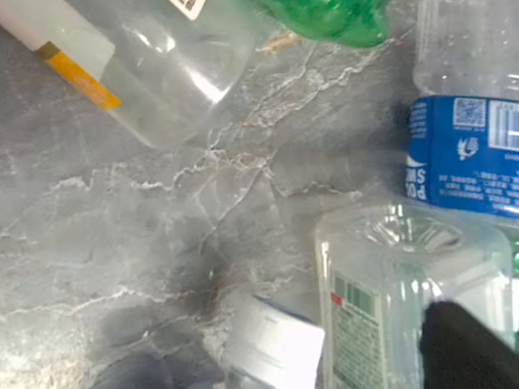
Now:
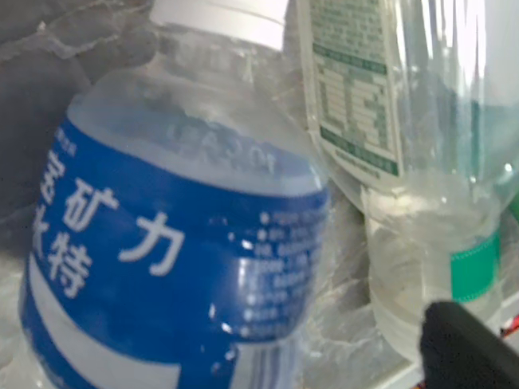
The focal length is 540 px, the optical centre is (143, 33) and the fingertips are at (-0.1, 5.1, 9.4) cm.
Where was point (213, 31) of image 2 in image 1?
[266, 381]
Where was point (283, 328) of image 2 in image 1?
out of view
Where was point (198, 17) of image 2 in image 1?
[257, 370]
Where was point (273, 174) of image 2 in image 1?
out of view
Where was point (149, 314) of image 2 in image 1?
out of view
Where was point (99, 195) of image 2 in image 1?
out of view
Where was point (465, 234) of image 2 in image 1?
out of view
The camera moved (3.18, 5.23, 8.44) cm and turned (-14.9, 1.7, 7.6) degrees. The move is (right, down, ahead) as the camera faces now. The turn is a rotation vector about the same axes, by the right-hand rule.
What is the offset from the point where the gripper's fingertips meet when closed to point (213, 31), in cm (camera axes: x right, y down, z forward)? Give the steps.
Match in image 1: (266, 381)
Lens distortion: small, but non-square pixels can throw off triangulation
Depth ≈ 11.4 cm
Right of the camera = (x - centre x) · depth / focal length = (213 - 143) · 11.4 / 540 = 1.5 cm
Down from the camera = (y - centre y) · depth / focal length = (31 - 33) · 11.4 / 540 = 0.0 cm
Offset = (right, down, depth) - fingertips = (1.5, 0.0, 11.4) - (-0.1, 5.1, 9.4) = (1.6, -5.1, 2.0) cm
Would closing now pinch that exact spot? no
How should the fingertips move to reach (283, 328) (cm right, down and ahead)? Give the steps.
Match in image 1: out of view, so can't triangulate
Depth ≈ 10.4 cm
Right of the camera ≈ 2.7 cm
Down from the camera ≈ 5.3 cm
Offset = (right, down, depth) - fingertips = (2.7, 5.3, 10.4) - (-0.1, 5.1, 9.4) = (2.8, 0.2, 1.0) cm
Would closing now pinch that exact spot? maybe
